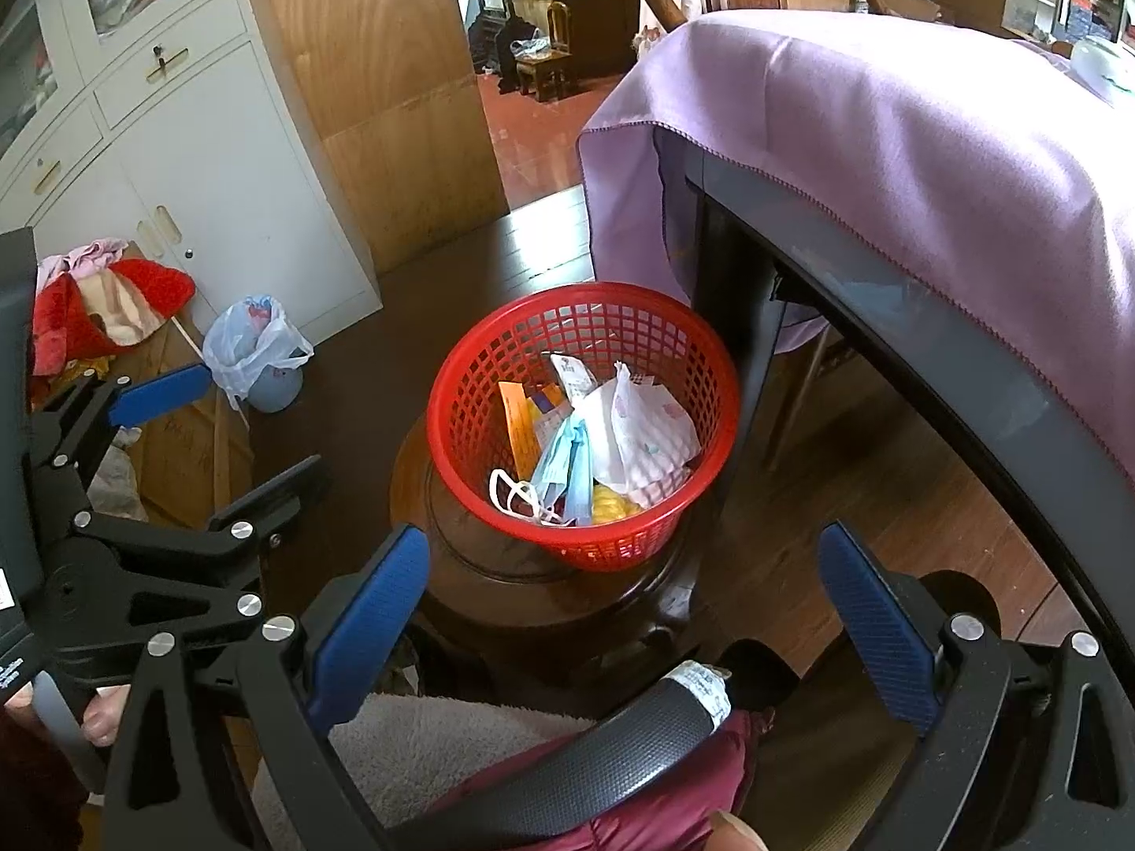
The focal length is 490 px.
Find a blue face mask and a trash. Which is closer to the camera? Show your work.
Blue face mask: pixel (564, 471), depth ~ 30.8 cm
Trash: pixel (253, 339), depth ~ 90.0 cm
Depths: 30.8 < 90.0
Answer: blue face mask
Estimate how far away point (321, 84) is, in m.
0.94
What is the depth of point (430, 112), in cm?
119.7
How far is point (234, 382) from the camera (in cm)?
84.4
